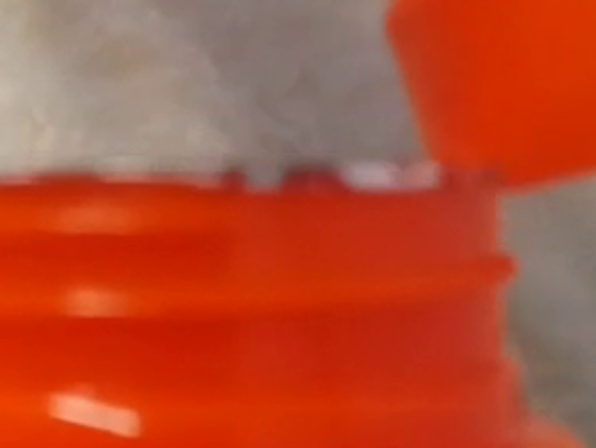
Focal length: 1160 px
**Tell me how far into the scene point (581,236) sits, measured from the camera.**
Depth: 31.9 centimetres.

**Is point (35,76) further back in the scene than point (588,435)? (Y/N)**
Y

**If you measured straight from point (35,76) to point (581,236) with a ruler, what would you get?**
approx 16.6 centimetres

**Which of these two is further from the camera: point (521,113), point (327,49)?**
Point (327,49) is further away.

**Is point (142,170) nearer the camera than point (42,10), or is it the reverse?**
That would be point (142,170).

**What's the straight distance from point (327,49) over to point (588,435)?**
Somewhere around 16.7 centimetres.

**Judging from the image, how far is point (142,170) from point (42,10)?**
9.5 centimetres or so.

